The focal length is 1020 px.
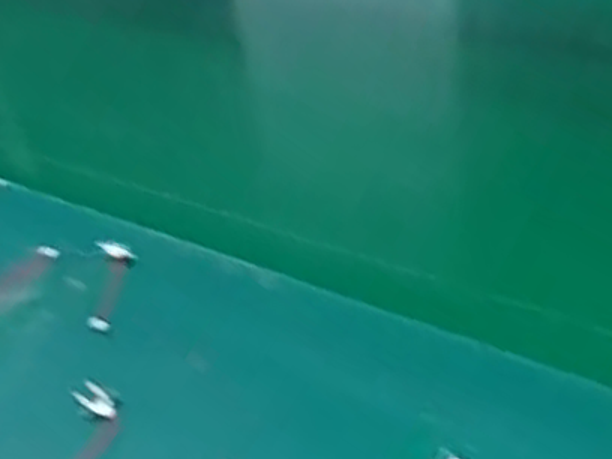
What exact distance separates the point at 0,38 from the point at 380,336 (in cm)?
152.4

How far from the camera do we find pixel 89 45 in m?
1.898

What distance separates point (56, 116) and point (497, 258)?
1.099 meters

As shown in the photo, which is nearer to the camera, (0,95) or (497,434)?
(497,434)

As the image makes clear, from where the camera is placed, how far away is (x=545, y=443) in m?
0.394

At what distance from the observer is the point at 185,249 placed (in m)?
0.537

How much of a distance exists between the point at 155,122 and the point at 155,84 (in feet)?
0.241

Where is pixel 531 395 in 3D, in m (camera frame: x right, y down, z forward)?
(0.089, 0.066, 0.408)

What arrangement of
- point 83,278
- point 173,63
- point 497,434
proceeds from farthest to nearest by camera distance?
point 173,63, point 83,278, point 497,434

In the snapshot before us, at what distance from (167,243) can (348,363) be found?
0.472ft

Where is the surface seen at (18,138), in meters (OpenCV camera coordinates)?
(-0.546, -0.173, 1.927)

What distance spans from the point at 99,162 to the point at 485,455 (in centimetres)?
164.9

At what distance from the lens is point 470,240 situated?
3.610ft

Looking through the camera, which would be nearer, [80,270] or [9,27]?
[80,270]

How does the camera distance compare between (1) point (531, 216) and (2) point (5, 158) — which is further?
(2) point (5, 158)

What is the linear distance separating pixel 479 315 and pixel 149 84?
1.074 metres

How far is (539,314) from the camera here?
1066 mm

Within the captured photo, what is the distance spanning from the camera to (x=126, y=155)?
196.1cm

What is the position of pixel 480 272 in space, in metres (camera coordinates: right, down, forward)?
(0.184, 0.045, 1.083)

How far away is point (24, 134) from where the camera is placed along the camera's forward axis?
192.7cm

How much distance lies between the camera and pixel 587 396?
15.79 inches

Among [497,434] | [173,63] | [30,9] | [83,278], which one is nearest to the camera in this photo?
[497,434]

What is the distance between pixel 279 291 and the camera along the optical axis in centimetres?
49.6
